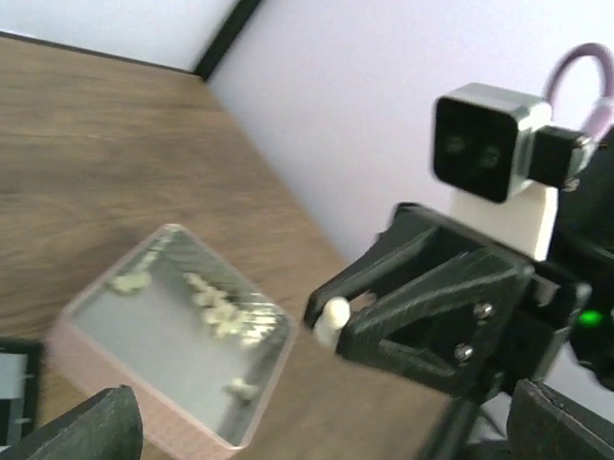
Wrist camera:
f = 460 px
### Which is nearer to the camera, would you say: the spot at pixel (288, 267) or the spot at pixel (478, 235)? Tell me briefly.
The spot at pixel (478, 235), it seems.

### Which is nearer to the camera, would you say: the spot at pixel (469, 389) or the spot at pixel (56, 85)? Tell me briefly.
The spot at pixel (469, 389), it seems.

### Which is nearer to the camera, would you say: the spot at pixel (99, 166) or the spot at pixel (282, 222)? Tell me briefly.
The spot at pixel (99, 166), it seems.

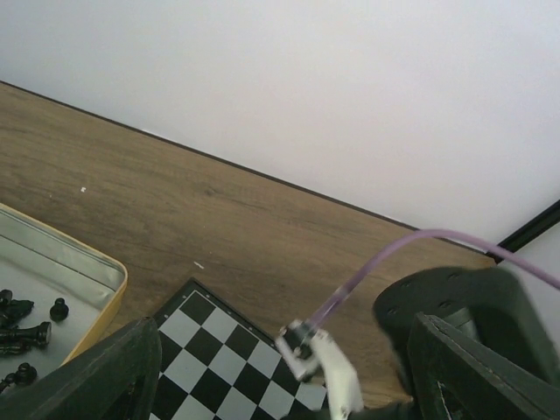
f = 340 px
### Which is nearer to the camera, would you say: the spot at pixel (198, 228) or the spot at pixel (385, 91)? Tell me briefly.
The spot at pixel (198, 228), it seems.

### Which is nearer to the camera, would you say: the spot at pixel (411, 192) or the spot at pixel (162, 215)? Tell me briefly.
The spot at pixel (162, 215), it seems.

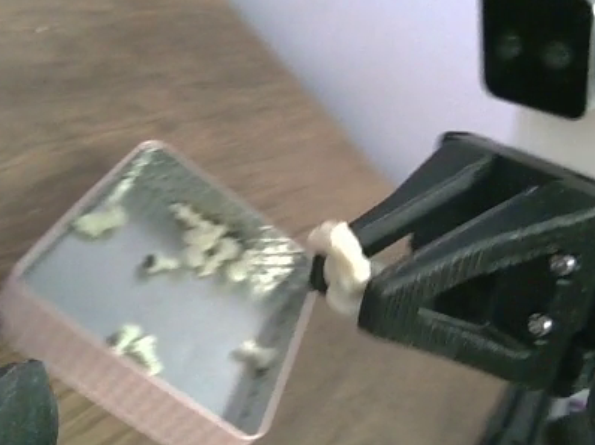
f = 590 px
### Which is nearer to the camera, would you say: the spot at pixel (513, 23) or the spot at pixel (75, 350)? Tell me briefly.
The spot at pixel (513, 23), it seems.

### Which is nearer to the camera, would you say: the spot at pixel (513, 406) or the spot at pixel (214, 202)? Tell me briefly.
The spot at pixel (214, 202), it seems.

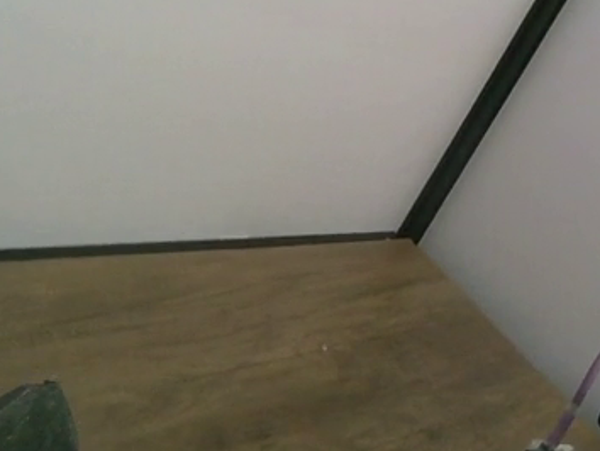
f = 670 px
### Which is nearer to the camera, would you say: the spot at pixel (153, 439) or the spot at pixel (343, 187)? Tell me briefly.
The spot at pixel (153, 439), it seems.

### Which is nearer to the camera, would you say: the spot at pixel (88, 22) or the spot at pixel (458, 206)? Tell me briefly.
The spot at pixel (88, 22), it seems.

